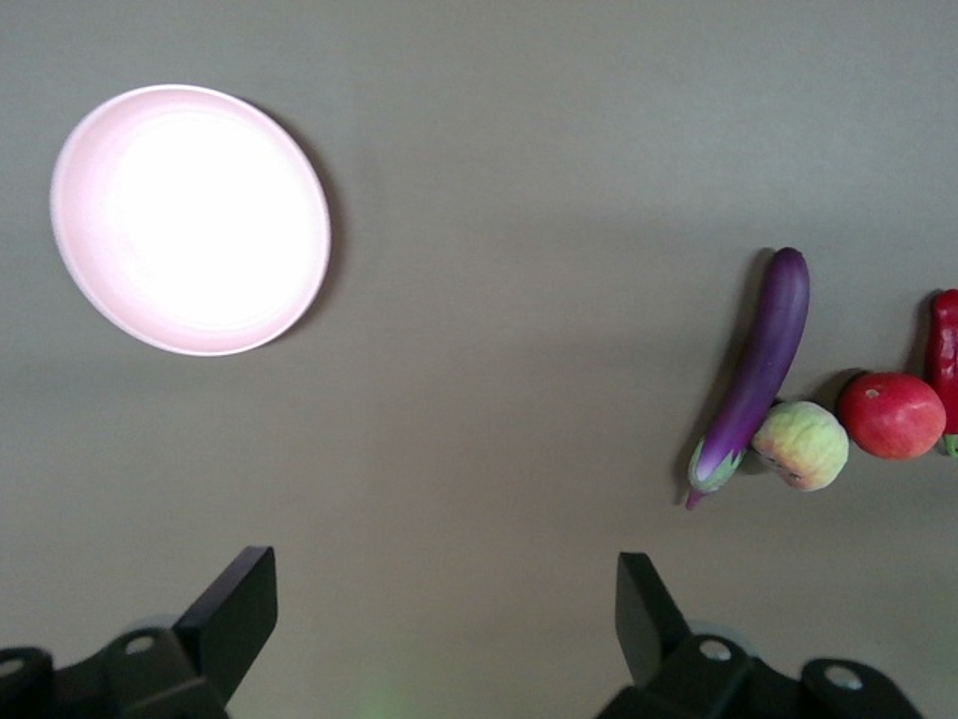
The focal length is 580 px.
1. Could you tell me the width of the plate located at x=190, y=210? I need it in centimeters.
Around 19.8 cm across.
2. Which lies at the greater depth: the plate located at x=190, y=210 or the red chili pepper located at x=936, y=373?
The red chili pepper is further.
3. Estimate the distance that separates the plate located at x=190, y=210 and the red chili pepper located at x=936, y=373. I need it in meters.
Looks like 0.654 m.
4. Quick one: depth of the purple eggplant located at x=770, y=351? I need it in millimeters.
Depth: 489 mm.
